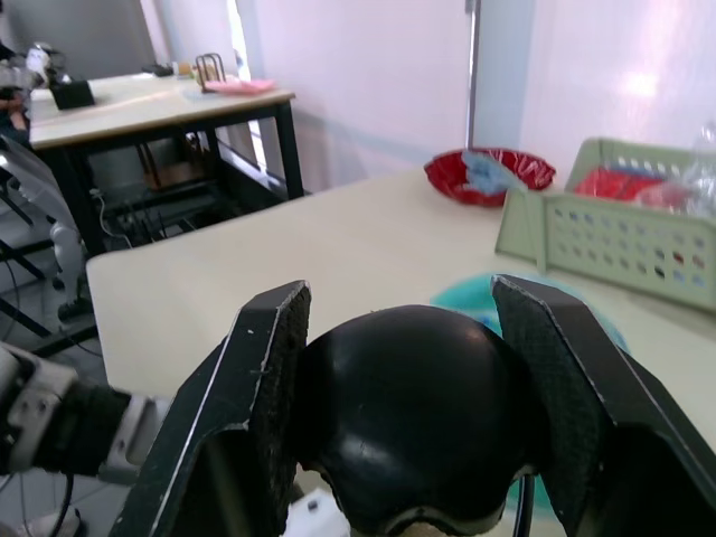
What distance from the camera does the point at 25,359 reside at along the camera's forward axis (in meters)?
0.291

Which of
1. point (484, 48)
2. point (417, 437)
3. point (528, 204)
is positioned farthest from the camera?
point (484, 48)

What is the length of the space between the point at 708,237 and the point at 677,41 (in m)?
0.401

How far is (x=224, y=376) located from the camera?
2.45 inches

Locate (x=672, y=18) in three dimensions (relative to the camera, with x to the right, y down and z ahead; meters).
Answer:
(0.481, -0.370, 0.656)

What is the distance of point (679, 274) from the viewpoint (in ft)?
1.553

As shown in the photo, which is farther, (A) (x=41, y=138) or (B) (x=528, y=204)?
(A) (x=41, y=138)

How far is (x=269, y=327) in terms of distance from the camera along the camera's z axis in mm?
71

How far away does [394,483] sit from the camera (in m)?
0.062

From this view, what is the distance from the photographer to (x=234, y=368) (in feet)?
0.208

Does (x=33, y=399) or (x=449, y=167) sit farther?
(x=449, y=167)

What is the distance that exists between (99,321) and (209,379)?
61.7cm

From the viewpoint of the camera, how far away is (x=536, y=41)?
850mm

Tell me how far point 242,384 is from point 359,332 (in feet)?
0.087

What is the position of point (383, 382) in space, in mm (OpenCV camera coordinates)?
(4, 19, 71)

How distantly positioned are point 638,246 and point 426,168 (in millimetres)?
425

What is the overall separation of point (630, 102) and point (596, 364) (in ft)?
2.798

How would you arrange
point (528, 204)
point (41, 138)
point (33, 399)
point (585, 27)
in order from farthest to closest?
point (41, 138), point (585, 27), point (528, 204), point (33, 399)

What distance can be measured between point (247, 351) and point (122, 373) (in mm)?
506

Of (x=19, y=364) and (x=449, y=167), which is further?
(x=449, y=167)

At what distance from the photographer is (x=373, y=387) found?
0.070 meters

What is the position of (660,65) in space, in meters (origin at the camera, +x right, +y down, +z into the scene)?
(0.483, -0.312, 0.685)

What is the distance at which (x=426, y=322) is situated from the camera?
0.082m
